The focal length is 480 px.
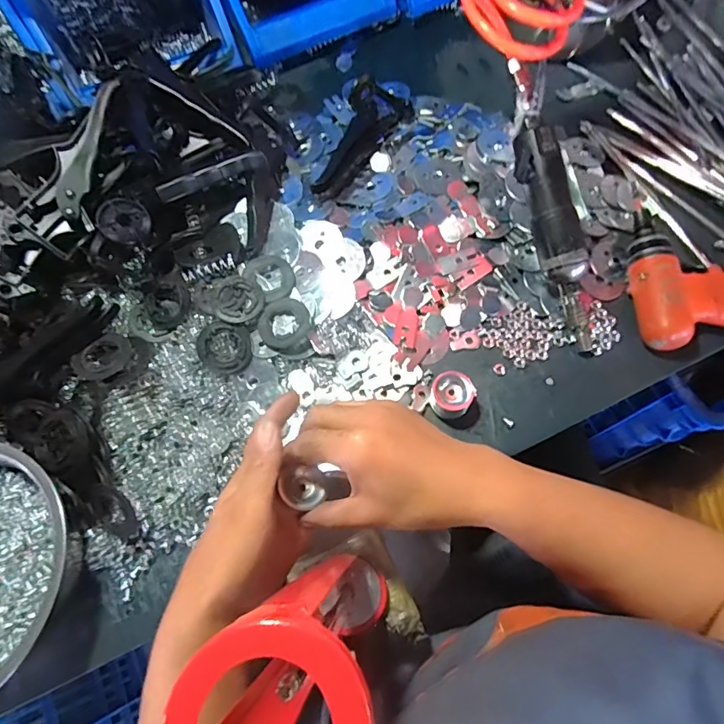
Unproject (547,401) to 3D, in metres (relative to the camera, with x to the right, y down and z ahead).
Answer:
(0.167, 0.036, 0.430)

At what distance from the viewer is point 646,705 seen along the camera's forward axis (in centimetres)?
21.0

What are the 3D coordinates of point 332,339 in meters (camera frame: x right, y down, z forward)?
(-0.026, -0.020, 0.434)

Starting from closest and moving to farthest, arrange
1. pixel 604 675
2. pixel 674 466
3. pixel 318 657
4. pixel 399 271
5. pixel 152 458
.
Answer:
pixel 318 657
pixel 604 675
pixel 152 458
pixel 399 271
pixel 674 466

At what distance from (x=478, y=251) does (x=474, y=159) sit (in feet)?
0.36

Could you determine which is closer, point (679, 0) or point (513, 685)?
point (513, 685)

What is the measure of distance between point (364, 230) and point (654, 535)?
1.169 ft

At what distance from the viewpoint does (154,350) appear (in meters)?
0.43

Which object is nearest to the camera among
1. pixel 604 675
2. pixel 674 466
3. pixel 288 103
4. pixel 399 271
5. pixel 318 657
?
pixel 318 657

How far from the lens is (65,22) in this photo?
599 mm

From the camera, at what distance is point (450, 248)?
0.48 meters

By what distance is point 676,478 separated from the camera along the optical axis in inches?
28.18

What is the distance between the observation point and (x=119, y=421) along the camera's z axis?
0.42 meters

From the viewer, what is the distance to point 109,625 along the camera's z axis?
0.38 m

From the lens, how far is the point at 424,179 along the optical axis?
504 mm

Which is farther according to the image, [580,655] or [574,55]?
[574,55]

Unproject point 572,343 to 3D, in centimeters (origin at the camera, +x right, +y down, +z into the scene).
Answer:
(19.6, -1.8, 44.6)

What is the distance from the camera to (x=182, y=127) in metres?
0.49

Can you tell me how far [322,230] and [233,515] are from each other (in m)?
0.30

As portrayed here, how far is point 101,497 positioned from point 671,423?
0.68 m

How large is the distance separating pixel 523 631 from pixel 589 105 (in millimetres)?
560

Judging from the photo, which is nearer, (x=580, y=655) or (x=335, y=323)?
(x=580, y=655)

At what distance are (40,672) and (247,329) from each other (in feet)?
1.02
